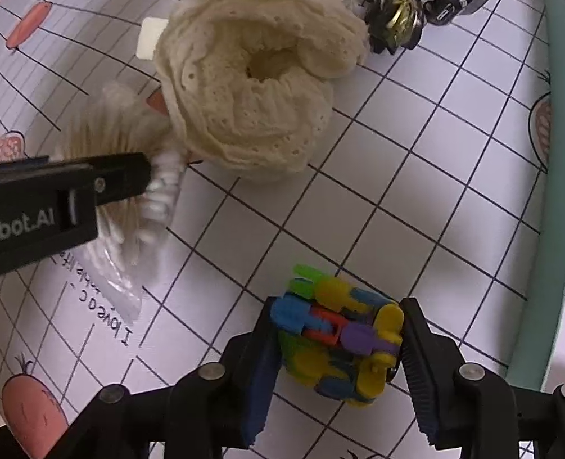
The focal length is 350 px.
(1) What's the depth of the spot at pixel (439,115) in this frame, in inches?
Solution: 5.5 inches or so.
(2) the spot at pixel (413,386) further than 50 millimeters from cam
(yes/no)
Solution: Yes.
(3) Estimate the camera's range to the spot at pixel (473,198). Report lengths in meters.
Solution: Approximately 0.129 meters.
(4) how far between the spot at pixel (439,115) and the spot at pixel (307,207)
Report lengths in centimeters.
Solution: My estimate is 7.4 centimeters.
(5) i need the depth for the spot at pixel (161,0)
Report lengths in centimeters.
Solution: Somewhere near 19.9 centimeters.
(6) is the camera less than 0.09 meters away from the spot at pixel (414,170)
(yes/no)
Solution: No.
